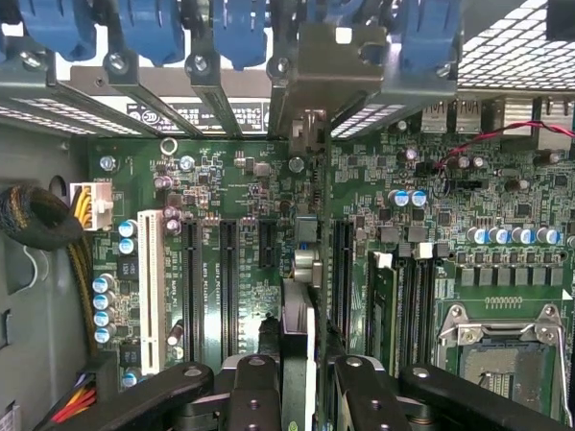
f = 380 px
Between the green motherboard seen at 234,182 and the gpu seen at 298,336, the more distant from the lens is the green motherboard.
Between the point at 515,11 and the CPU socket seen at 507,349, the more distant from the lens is the CPU socket seen at 507,349.
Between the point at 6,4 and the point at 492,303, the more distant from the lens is the point at 492,303.
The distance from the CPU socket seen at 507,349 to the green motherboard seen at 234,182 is 18.3 centimetres.
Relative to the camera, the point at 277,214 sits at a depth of 20.6 centimetres.
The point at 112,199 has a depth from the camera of 19.9 centimetres.
